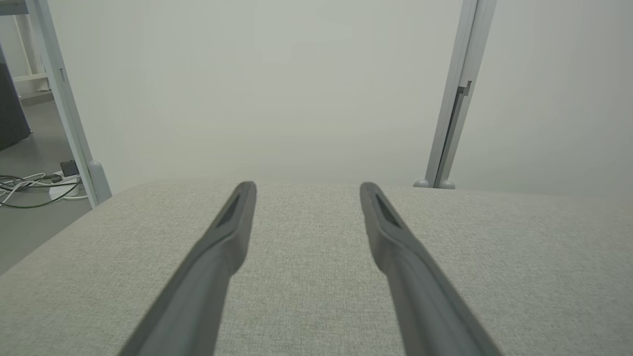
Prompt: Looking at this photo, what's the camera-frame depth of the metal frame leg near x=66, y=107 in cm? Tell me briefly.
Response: Somewhere near 76.1cm.

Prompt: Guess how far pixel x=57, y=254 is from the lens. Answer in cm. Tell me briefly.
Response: About 30.1cm from the camera.

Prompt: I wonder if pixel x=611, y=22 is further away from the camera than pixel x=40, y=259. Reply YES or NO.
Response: YES

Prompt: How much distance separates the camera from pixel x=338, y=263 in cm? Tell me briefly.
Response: Depth: 28.3cm.

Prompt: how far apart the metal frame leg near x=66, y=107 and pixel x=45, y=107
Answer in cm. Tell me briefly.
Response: About 237.8cm apart.

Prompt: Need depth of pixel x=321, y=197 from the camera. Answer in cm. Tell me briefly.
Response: Around 40.9cm.

